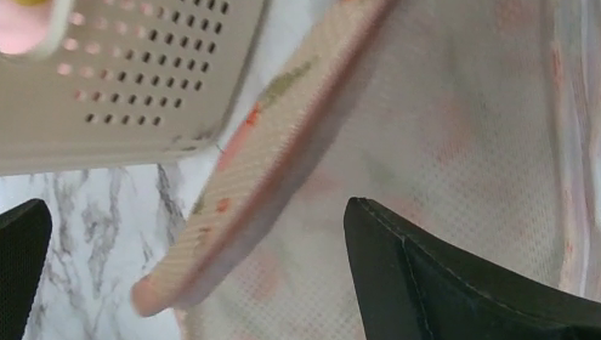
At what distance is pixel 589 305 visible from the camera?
8.3 cm

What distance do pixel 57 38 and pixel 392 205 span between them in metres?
0.165

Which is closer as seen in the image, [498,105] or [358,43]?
[358,43]

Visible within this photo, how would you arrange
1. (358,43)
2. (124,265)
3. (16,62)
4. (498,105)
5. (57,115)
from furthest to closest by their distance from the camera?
1. (124,265)
2. (498,105)
3. (57,115)
4. (16,62)
5. (358,43)

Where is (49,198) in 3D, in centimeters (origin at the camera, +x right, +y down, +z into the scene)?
(-20.6, 2.4, 40.8)

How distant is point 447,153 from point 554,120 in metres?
0.043

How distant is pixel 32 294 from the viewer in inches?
5.03

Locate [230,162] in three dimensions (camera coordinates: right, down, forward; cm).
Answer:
(-1.8, -0.2, 13.4)

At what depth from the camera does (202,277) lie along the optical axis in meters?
0.128

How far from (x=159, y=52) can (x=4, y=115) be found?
7.6 cm

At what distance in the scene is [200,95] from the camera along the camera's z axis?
27.0 cm

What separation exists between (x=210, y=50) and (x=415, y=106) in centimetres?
10.3

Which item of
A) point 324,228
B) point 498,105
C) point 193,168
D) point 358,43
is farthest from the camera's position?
point 193,168

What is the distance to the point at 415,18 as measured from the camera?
24.7 centimetres

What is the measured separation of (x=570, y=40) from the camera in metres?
0.217

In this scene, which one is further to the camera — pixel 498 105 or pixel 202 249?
pixel 498 105

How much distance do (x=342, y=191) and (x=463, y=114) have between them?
6.7 centimetres

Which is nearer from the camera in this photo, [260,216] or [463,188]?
[260,216]

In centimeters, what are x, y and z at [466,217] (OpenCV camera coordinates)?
(7.0, 2.0, 24.0)

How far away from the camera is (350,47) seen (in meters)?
0.107

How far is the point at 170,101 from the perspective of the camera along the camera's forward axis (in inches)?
10.00

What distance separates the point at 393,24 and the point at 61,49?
13.4 cm

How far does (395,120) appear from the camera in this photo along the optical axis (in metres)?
0.254
